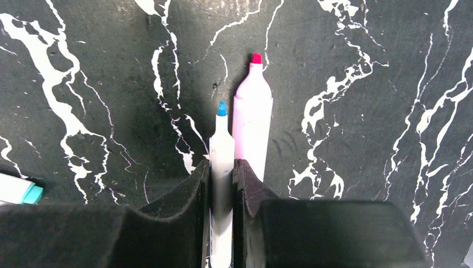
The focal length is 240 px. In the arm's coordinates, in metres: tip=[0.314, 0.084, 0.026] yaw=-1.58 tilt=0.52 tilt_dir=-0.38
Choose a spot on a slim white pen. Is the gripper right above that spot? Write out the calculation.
Slim white pen: pixel (222, 142)
Where the gripper would land: (223, 164)
Offset right in the image ≈ -0.002 m
Offset up in the image ≈ 0.022 m
Image right, in the arm's axes = (cos(yaw), sin(yaw)) = (cos(-1.58), sin(-1.58)) = (-0.009, -1.000)
Image up, in the arm's axes = (-sin(yaw), cos(yaw)) = (1.000, -0.009)
Move = offset right · image right + offset up · image up = -0.002 · (-0.009, -1.000) + 0.022 · (1.000, -0.009) = (0.022, 0.002) m
Goal = tip + move = (0.314, 0.084) + (0.022, 0.002) = (0.336, 0.086) m
Length of the move = √(0.022² + 0.002²) = 0.022 m
Lined up (within 0.02 m)? 0.022 ≥ 0.02, so no
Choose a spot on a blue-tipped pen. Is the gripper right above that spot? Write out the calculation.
Blue-tipped pen: pixel (222, 106)
Where the gripper would land: (223, 164)
Offset right in the image ≈ -0.001 m
Offset up in the image ≈ 0.039 m
Image right, in the arm's axes = (cos(yaw), sin(yaw)) = (cos(-1.58), sin(-1.58)) = (-0.009, -1.000)
Image up, in the arm's axes = (-sin(yaw), cos(yaw)) = (1.000, -0.009)
Move = offset right · image right + offset up · image up = -0.001 · (-0.009, -1.000) + 0.039 · (1.000, -0.009) = (0.039, 0.001) m
Goal = tip + move = (0.314, 0.084) + (0.039, 0.001) = (0.353, 0.085) m
Length of the move = √(0.039² + 0.001²) = 0.039 m
Lined up (within 0.02 m)? 0.039 ≥ 0.02, so no
